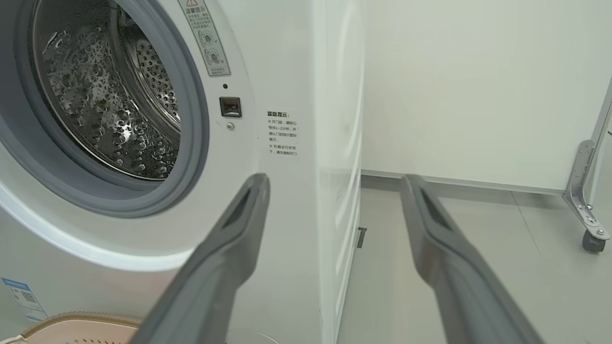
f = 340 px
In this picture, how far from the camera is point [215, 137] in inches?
14.4
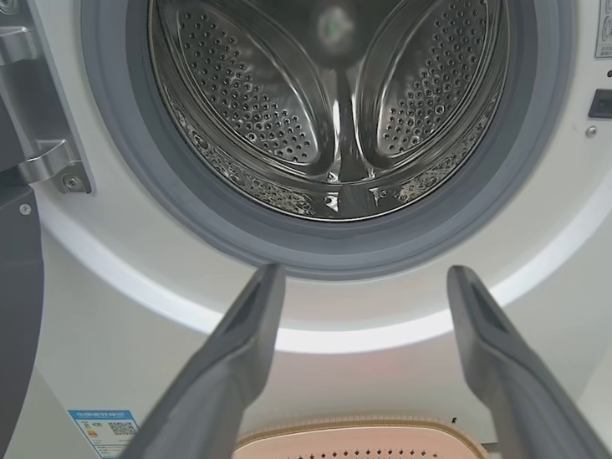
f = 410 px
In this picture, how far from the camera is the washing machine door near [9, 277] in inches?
10.6
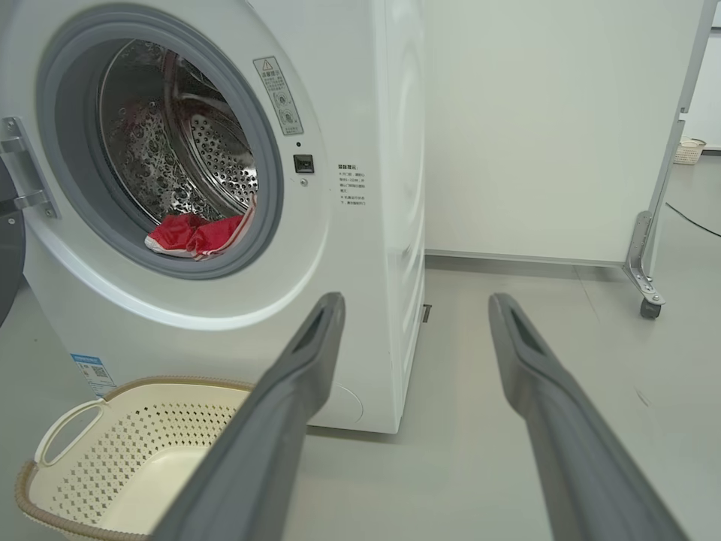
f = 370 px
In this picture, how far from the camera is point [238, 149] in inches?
32.2
